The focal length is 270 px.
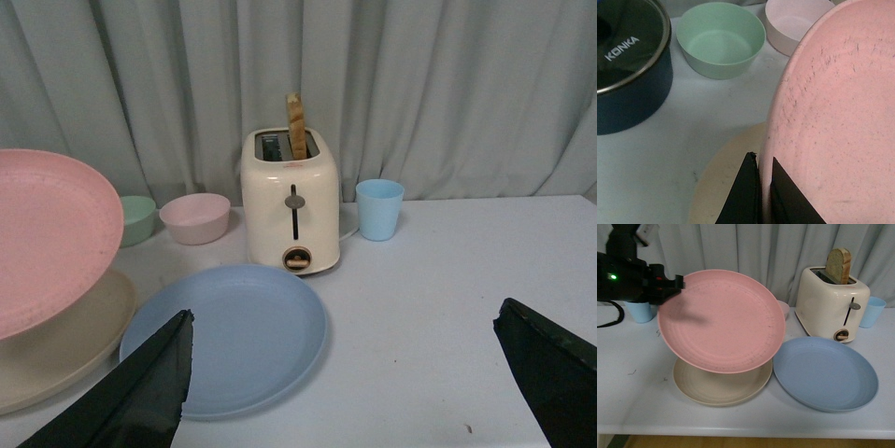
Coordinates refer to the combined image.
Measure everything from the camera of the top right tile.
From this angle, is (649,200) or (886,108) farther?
(649,200)

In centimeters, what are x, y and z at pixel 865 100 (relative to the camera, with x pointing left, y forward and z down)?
(-6.8, 15.6, -0.7)

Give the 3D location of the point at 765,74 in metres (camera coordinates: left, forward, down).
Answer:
(-0.028, 0.376, -0.052)

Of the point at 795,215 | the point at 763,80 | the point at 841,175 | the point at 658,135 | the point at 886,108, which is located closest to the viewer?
the point at 795,215

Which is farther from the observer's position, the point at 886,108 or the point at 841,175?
the point at 886,108

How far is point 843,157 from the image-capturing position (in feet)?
0.448

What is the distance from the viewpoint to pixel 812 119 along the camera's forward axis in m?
0.135

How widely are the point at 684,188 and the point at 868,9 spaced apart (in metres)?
0.227

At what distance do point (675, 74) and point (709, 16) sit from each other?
100 mm

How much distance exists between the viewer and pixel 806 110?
0.133m

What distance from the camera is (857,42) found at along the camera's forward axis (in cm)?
15.6

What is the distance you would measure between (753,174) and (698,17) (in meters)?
0.330

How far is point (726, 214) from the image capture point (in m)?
0.070

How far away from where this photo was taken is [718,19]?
0.383 m

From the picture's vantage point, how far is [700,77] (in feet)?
1.166

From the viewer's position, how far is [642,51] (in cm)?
24.7

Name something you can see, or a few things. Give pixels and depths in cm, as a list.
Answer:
- pink bowl [793,17]: 43.7 cm
- beige plate [717,203]: 24.7 cm
- green bowl [719,41]: 39.0 cm

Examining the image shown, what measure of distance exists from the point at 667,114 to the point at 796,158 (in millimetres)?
229
